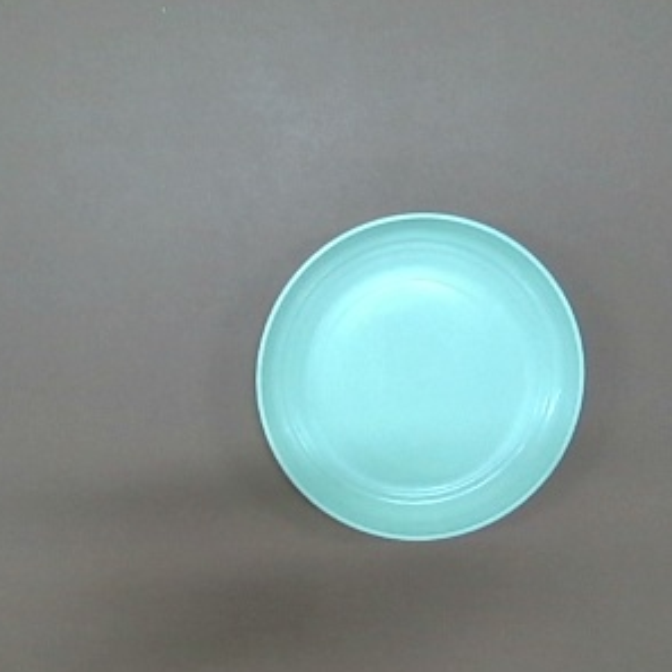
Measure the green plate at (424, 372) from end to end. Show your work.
True size ~ 19.7 cm
Edge pixels: (420, 213), (420, 539)
Apparent size = 539 - 213 = 326 px
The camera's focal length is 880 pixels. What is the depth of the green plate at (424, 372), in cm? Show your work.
Depth = focal length * true size / apparent size = 880 * 19.7 / 326 = 53.2 cm
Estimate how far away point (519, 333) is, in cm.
54.4
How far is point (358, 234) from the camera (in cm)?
51.2
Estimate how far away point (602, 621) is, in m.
0.58
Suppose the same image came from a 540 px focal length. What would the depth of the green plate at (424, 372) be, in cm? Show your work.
Depth = focal length * true size / apparent size = 540 * 19.7 / 326 = 32.6 cm
